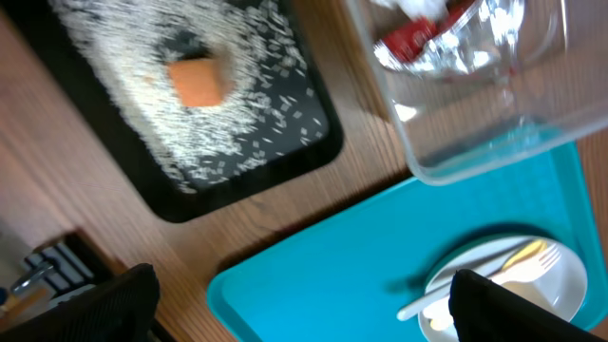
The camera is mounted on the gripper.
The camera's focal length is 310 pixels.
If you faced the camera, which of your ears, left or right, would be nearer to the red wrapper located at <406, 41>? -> Left
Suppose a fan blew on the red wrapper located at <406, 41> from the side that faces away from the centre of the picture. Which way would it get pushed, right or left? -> Left
